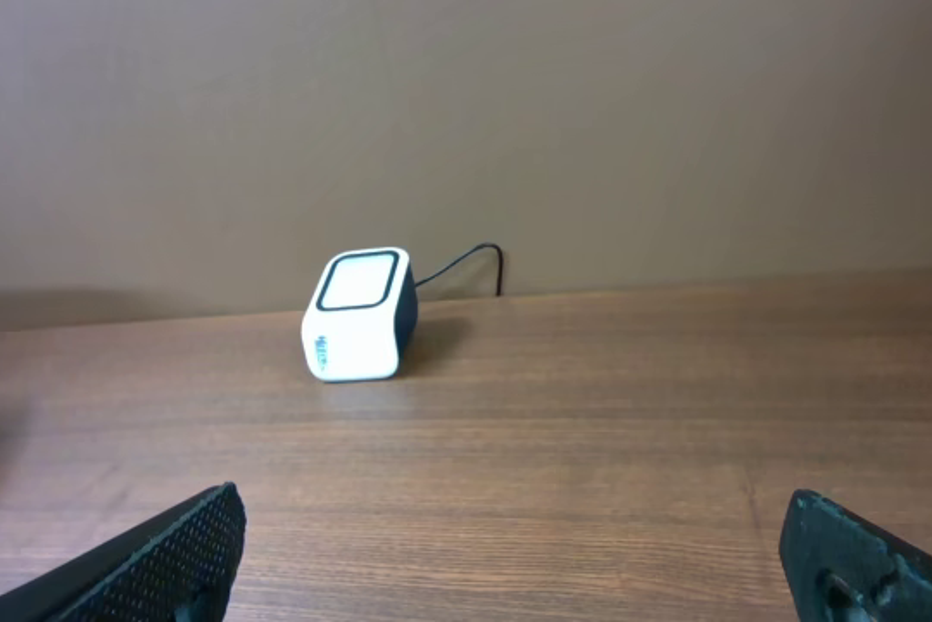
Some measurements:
<question>For my lab report, what is the width of the white barcode scanner in millimeters?</question>
<answer>103 mm</answer>
